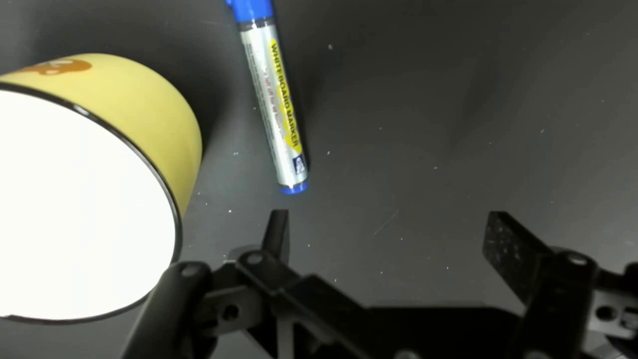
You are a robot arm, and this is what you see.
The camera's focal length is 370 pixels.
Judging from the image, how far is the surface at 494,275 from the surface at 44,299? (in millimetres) 288
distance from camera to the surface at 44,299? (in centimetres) 14.0
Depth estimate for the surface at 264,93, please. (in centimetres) 18.3
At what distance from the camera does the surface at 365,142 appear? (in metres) 0.221
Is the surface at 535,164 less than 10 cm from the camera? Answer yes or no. no
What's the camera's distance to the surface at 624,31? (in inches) 8.2
